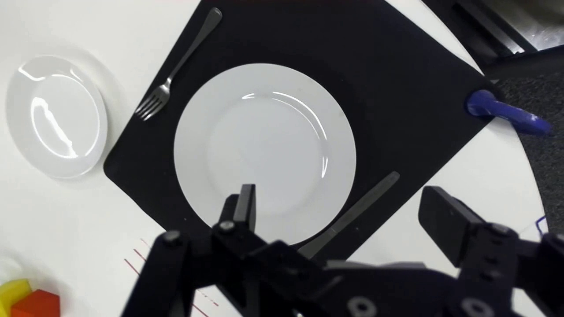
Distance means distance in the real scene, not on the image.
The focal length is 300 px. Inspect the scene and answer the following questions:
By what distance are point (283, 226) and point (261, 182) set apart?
0.068 m

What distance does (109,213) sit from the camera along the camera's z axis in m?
0.493

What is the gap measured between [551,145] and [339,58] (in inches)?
41.00

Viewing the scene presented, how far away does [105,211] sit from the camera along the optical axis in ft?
1.622

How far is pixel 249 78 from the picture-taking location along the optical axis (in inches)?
15.09

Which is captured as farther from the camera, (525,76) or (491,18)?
(491,18)

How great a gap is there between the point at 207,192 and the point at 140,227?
151 mm

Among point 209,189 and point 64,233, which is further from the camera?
point 64,233

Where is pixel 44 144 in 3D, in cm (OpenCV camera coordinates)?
(-38.0, -2.2, 49.3)

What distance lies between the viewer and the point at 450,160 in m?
0.366

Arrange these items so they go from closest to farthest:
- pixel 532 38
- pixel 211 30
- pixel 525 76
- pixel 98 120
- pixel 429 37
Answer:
pixel 429 37 → pixel 211 30 → pixel 98 120 → pixel 525 76 → pixel 532 38

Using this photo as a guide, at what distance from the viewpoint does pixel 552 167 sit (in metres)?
1.010

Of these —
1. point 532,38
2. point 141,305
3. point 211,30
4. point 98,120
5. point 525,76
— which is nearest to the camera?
point 141,305

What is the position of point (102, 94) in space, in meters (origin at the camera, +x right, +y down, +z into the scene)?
(-0.265, -0.096, 0.458)

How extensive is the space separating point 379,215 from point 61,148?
1.638 ft

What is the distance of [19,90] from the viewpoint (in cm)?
47.7

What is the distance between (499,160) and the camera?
357mm

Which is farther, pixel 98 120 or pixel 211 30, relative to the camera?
pixel 98 120

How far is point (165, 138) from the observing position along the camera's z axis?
17.43 inches

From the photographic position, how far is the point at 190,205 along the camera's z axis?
17.77 inches

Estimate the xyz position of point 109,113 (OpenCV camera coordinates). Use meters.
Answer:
(-0.256, -0.068, 0.461)

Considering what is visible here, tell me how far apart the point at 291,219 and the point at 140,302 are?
0.339 metres

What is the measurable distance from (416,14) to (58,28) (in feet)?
1.650
